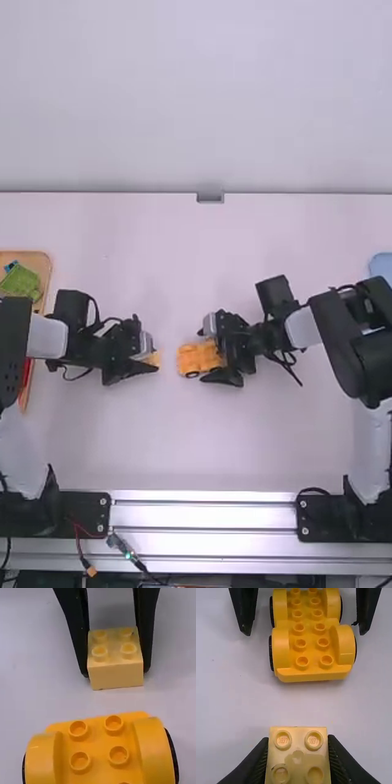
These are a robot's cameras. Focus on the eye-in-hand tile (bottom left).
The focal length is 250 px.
Jaw opening for the small block at (116, 677)?
1) 32mm 2) 90mm 3) 54mm
1) 32mm
How far from the camera would you say the small block at (116, 677) is?
1) 257mm 2) 148mm 3) 49mm 4) 85mm
2) 148mm
